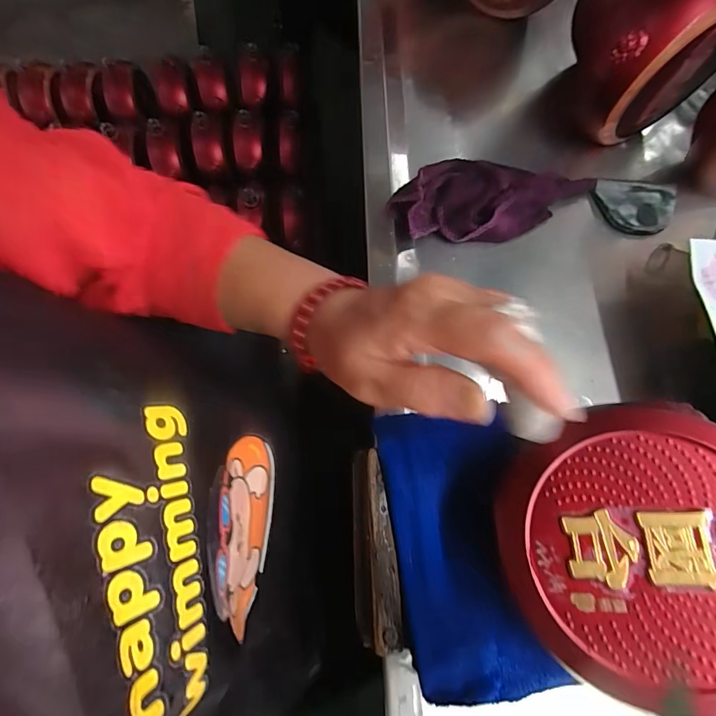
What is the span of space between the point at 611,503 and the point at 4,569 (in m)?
0.243

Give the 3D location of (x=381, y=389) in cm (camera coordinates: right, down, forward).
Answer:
(1.1, 1.5, 19.3)

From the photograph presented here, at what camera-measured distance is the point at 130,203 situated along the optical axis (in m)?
0.247

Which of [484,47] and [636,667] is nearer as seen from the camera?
[636,667]

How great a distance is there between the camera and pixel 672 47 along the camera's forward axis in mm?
311

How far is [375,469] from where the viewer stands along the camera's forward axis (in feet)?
0.890

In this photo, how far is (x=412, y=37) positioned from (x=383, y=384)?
22.24 inches

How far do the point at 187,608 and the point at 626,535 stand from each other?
0.670ft

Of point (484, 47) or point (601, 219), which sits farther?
point (484, 47)

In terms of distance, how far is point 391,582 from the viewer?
0.825 ft

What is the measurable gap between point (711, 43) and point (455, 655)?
18.89 inches

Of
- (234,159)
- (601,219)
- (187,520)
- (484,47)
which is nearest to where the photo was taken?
(187,520)

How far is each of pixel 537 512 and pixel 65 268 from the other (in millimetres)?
281

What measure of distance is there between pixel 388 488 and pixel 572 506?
106mm

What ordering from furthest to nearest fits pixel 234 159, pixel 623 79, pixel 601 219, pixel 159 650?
pixel 234 159 → pixel 601 219 → pixel 623 79 → pixel 159 650

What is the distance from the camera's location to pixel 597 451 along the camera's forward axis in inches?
8.23

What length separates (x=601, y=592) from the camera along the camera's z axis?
0.194m

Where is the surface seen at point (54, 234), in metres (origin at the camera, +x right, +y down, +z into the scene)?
(-0.153, -0.063, 0.211)

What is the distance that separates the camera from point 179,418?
0.216 meters

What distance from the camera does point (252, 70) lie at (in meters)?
0.808

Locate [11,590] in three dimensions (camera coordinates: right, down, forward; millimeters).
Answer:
(-106, 71, 128)

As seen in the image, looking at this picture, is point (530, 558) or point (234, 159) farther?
point (234, 159)

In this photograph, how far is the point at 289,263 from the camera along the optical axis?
0.266 m
